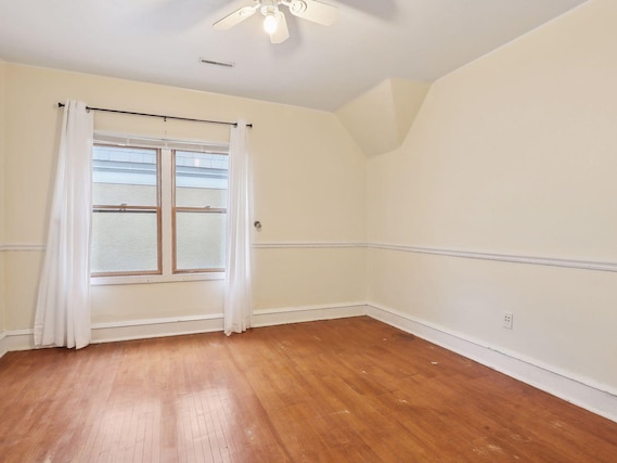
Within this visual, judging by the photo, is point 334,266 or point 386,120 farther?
point 334,266

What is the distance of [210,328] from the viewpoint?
11.2 feet

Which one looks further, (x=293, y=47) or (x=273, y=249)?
(x=273, y=249)

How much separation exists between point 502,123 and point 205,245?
289 centimetres

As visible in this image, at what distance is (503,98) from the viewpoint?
2.54 meters

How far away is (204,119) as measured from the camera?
3.33 m

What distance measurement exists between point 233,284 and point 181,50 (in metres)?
2.13

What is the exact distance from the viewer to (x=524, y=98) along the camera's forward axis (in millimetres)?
2406

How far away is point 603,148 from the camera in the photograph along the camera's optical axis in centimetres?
201

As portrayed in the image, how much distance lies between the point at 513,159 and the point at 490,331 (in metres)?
1.33

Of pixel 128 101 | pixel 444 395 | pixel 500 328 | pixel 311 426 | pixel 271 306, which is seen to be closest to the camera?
pixel 311 426

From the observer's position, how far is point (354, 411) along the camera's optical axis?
1.98 metres

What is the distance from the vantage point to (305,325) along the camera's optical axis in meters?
3.66

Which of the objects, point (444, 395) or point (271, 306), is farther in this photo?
point (271, 306)

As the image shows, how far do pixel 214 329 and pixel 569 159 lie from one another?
3.28 metres

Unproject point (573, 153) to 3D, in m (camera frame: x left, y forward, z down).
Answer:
(-1.67, 2.15, -0.49)

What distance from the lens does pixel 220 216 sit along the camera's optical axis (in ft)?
11.6

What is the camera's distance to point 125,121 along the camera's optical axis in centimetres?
305

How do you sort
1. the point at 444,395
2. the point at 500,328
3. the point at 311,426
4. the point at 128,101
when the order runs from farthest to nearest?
1. the point at 128,101
2. the point at 500,328
3. the point at 444,395
4. the point at 311,426

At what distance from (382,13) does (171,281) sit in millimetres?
2883

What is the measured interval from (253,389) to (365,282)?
2.28m

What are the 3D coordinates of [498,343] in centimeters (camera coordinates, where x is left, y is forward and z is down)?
(-146, 260, 86)

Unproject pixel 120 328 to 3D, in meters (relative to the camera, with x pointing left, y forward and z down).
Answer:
(1.79, 3.07, 0.92)
